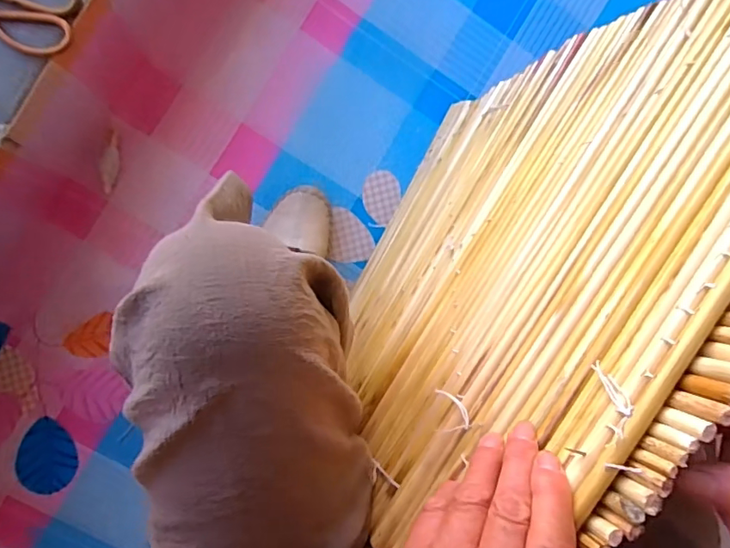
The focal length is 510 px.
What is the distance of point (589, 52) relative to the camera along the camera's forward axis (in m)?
0.427

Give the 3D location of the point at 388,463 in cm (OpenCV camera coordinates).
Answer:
(1.6, 12.9, 33.7)

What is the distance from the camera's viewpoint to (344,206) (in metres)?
0.665

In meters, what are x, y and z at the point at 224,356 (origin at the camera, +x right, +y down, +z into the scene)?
(-0.059, 0.036, 0.216)

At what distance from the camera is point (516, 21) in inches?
27.13

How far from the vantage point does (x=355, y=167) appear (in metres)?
0.665

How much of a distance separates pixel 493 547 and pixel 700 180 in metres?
0.201

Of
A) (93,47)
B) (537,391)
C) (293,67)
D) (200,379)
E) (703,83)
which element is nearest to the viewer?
(200,379)

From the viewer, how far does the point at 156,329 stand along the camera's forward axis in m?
0.214

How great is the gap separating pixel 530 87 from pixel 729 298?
1.089ft

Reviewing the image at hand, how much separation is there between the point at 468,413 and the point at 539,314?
2.79 inches

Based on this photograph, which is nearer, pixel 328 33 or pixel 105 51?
pixel 105 51

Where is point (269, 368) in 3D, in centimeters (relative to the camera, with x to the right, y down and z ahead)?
(-4.2, 4.2, 22.3)

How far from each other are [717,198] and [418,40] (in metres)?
0.518

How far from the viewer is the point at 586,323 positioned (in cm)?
25.8

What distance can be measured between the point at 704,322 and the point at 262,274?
189 mm

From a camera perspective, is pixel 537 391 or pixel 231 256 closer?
pixel 231 256

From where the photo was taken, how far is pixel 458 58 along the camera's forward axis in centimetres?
67.9

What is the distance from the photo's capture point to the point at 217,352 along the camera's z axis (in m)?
0.215

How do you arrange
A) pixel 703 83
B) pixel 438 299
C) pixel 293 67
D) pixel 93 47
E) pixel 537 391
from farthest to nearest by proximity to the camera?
pixel 293 67 > pixel 93 47 > pixel 438 299 > pixel 703 83 > pixel 537 391

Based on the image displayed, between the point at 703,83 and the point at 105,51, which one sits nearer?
the point at 703,83

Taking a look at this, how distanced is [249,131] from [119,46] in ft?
0.529

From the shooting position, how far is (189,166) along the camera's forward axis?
0.673 metres
